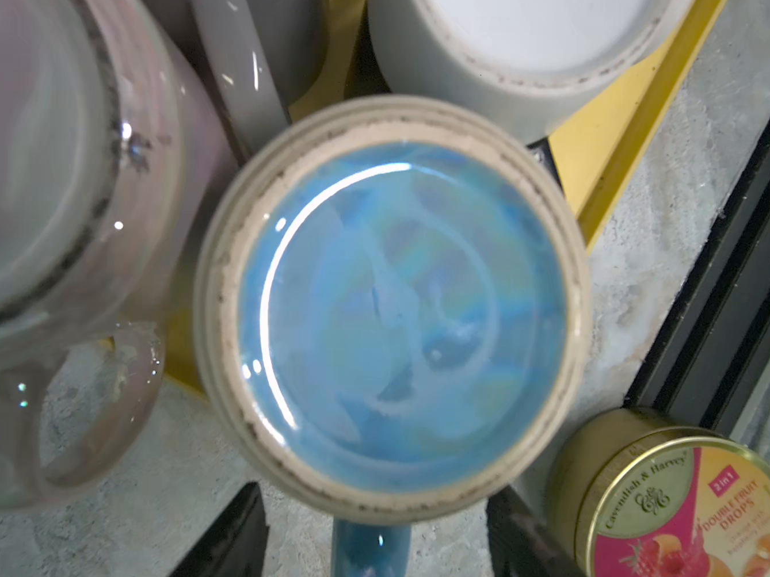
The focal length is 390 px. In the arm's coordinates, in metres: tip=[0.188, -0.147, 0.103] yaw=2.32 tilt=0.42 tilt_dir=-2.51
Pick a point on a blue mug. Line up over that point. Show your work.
Blue mug: at (395, 314)
Going straight down, the gripper lands at: (359, 380)
Error right in the image ≈ 0.005 m
Error up in the image ≈ 0.045 m
Image right, in the arm's axes = (cos(yaw), sin(yaw)) = (cos(2.32), sin(2.32)) = (-0.681, 0.732)
Image up, in the arm's axes = (-sin(yaw), cos(yaw)) = (-0.732, -0.681)
Move = error right · image right + error up · image up = 0.005 · (-0.681, 0.732) + 0.045 · (-0.732, -0.681) = (-0.036, -0.027) m
New position = tip + move = (0.188, -0.147) + (-0.036, -0.027) = (0.152, -0.174) m
Distance to move = √((-0.036)² + (-0.027)²) = 0.045 m
Lined up to begin with (within 0.02 m)? 0.045 ≥ 0.02, so no
